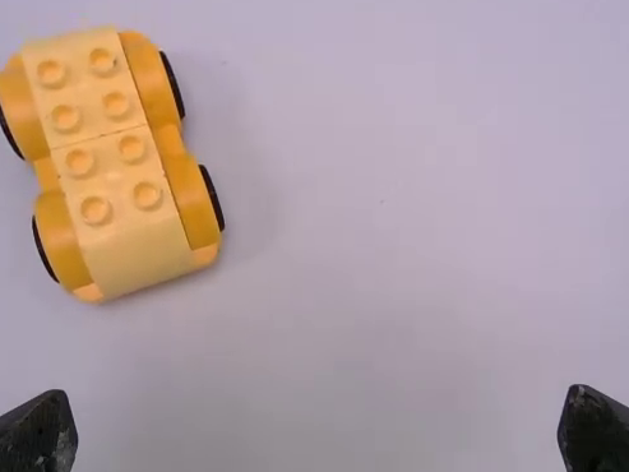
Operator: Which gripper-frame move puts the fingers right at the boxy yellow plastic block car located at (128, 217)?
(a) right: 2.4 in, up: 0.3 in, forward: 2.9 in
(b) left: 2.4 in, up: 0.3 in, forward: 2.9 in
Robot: (b)
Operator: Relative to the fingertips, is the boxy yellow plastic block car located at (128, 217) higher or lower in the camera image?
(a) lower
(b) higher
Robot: (b)
